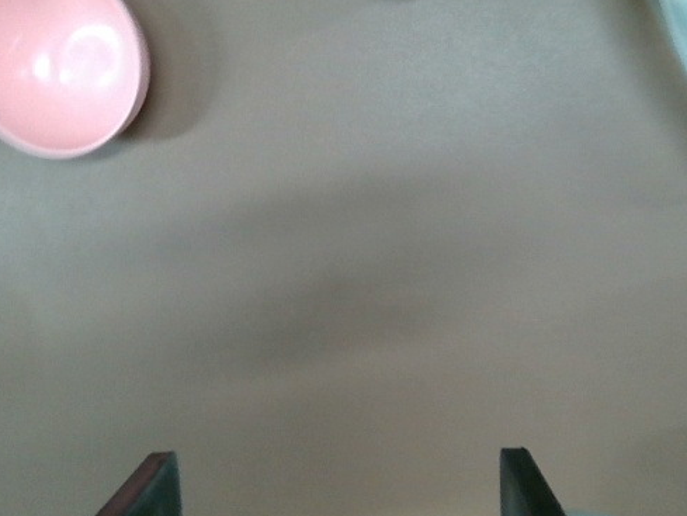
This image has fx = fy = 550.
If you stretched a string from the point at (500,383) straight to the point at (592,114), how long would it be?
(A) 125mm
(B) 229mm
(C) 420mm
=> B
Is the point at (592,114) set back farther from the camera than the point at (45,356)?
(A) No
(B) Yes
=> A
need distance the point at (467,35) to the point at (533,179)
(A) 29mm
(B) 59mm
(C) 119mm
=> C
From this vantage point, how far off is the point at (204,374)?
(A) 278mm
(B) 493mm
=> B
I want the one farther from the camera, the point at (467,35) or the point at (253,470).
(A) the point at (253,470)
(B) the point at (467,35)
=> A
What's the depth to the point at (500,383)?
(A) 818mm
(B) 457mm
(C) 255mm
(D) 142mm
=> B
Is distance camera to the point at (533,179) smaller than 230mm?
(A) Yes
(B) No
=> B
